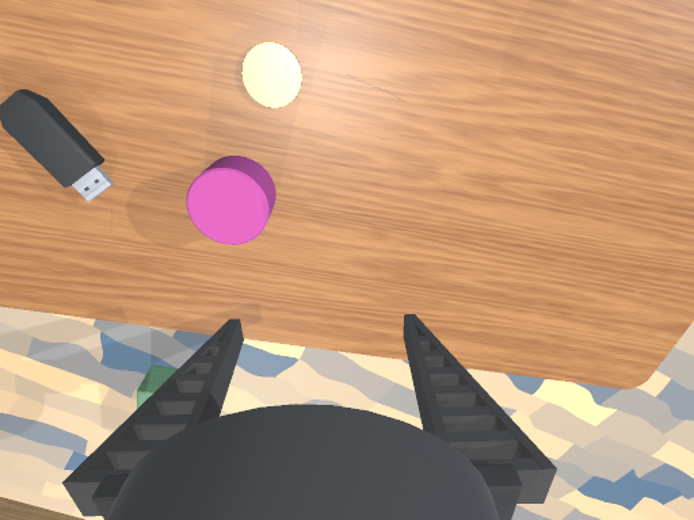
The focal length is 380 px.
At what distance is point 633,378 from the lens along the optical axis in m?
0.234

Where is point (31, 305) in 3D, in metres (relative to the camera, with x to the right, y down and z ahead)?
(-0.163, 0.024, 0.197)

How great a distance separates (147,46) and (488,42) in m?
0.131

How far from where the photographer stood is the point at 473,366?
0.226 metres

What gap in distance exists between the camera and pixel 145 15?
0.457 feet

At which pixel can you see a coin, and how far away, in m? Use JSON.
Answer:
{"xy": [271, 75], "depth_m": 0.148}

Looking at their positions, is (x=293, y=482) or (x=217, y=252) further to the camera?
(x=217, y=252)

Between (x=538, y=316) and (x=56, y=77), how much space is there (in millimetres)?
250

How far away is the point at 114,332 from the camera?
20.8 centimetres

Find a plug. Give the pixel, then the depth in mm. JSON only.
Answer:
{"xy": [54, 142], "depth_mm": 151}

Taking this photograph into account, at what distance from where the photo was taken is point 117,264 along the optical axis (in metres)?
0.187

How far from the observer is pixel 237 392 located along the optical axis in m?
0.232

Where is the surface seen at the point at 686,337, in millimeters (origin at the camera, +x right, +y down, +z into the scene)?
(199, 46, 222)

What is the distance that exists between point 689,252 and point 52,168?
0.984ft

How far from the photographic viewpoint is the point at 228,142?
0.161m

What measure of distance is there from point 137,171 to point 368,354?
0.149 m

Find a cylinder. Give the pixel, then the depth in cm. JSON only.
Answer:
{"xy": [232, 199], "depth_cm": 15.0}

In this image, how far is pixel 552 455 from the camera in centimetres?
27.0

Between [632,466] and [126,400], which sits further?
[632,466]

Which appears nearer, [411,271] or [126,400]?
[411,271]
